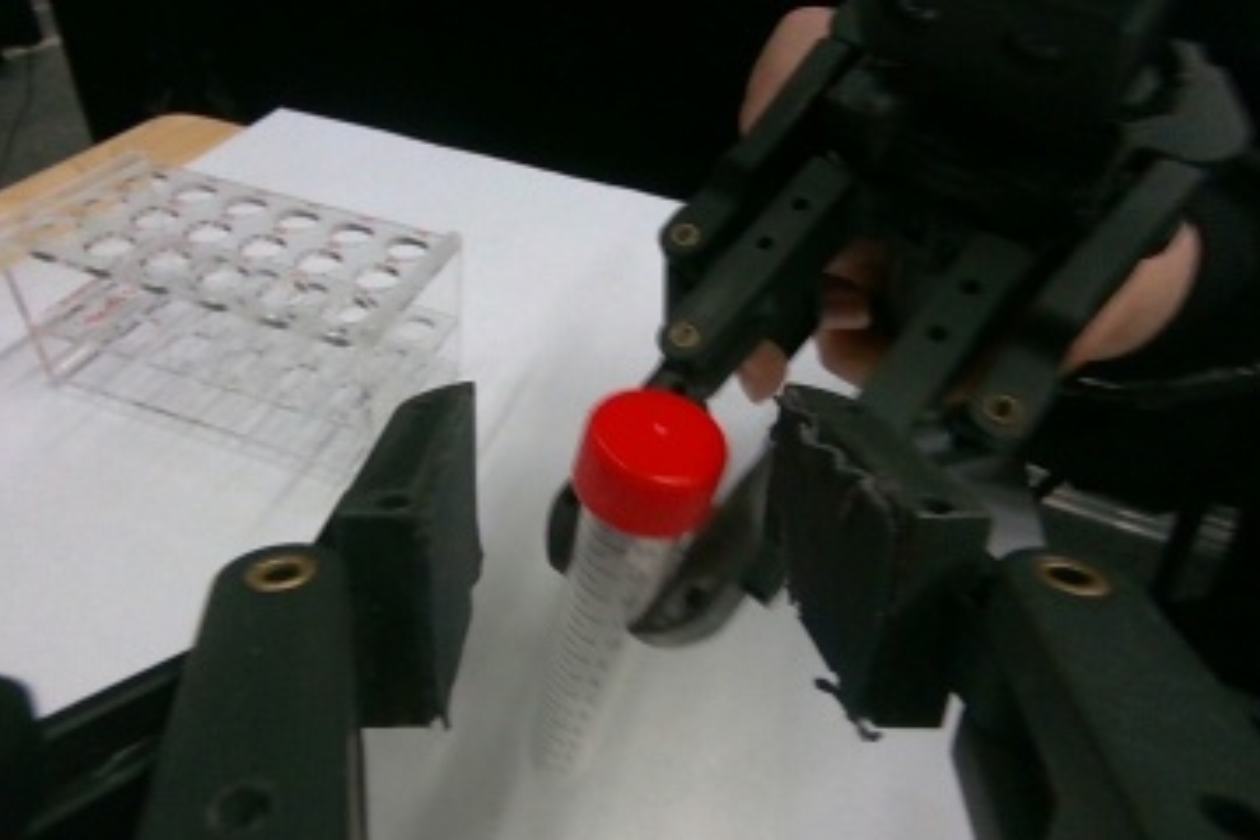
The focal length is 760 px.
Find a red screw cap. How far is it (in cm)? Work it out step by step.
Location: (652, 456)
Edges: (630, 529), (672, 392)
Apparent size = sqrt((672 - 630)**2 + (529 - 392)**2) = 143 px
Real size ~ 2.1 cm
Distance from the camera = focal length * real size / apparent size = 760 * 2.1 / 143 = 11.2 cm
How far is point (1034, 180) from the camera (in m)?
0.13
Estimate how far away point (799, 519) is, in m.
0.10
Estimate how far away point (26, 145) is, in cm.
176.5
